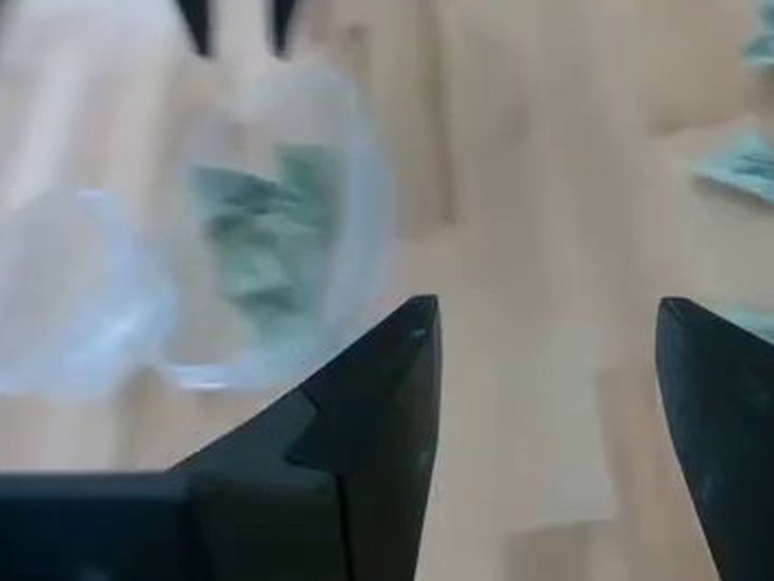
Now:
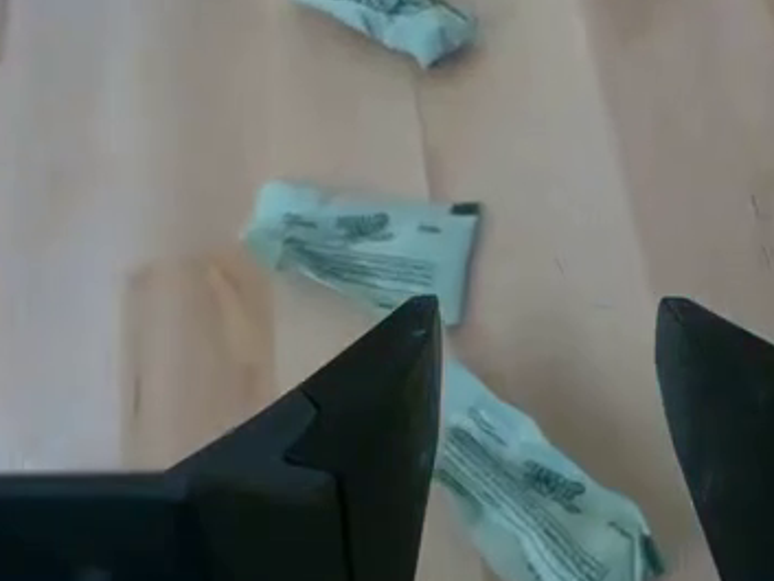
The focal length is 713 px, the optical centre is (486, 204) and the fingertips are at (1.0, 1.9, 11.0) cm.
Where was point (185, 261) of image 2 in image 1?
[642, 366]
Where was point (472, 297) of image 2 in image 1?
out of view
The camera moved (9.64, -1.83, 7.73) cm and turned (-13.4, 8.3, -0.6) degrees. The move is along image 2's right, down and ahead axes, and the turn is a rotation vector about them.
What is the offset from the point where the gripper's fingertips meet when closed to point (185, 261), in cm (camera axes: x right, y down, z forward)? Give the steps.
Same point in image 1: (642, 366)
Lens distortion: small
Corrected for the turn = (642, 366) rotated by (13.4, -8.3, 0.6) degrees = (533, 196)
Disparity in x = 533 − 185 = 348 px
Pixels from centre = 533 − 486 = 47 px
Depth = (focal length × move right − pixels from centre × move ahead) ÷ disparity = (713 × 9.64 − 47 × 7.73) ÷ 348 = (6873.32 − 363.31) ÷ 348 = 6510.01 ÷ 348 = 18.7 cm
Right of the camera = (x − centre x) × depth ÷ focal length = (185 − 486) × 18.7 ÷ 713 = -7.9 cm
Down from the camera = (y − centre y) × depth ÷ focal length = (261 − 204) × 18.7 ÷ 713 = 1.5 cm
Offset = (right, down, depth) − fingertips = (-7.9, 1.5, 18.7) − (1.0, 1.9, 11.0) = (-8.9, -0.4, 7.7) cm
Between the fingers? no
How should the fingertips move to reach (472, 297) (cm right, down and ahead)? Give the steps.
Same point in image 1: out of view, so can't triangulate
Depth by eye ≈ 16.4 cm
Right of the camera = (x − centre x) × depth ÷ focal length = (472 − 486) × 16.4 ÷ 713 = -0.3 cm
Down from the camera = (y − centre y) × depth ÷ focal length = (297 − 204) × 16.4 ÷ 713 = 2.1 cm
Offset = (right, down, depth) − fingertips = (-0.3, 2.1, 16.4) − (1.0, 1.9, 11.0) = (-1.3, 0.2, 5.4) cm
Between the fingers? no
